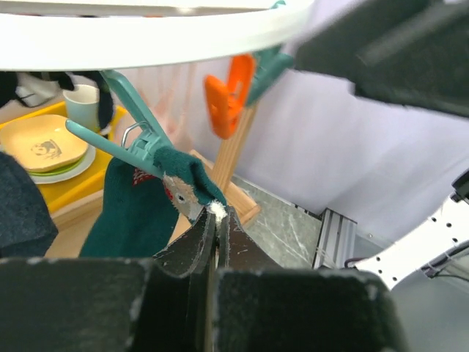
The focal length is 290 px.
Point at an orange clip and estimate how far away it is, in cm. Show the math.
Location: (227, 98)
Edge pixels: (204, 87), (245, 99)
Size in pixels = sqrt((245 - 204)^2 + (99 - 87)^2) = 43 px
Physical size: about 2.8 cm
Depth = focal length * physical size / size in pixels = 290 * 2.8 / 43 = 18.9 cm
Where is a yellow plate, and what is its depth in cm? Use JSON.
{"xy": [39, 142], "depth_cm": 62.6}
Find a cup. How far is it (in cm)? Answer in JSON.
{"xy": [82, 100], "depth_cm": 69.9}
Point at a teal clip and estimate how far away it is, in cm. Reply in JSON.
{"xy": [272, 61], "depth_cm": 19.1}
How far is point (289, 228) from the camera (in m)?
0.716
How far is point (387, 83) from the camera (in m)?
0.096
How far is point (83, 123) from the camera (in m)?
0.697
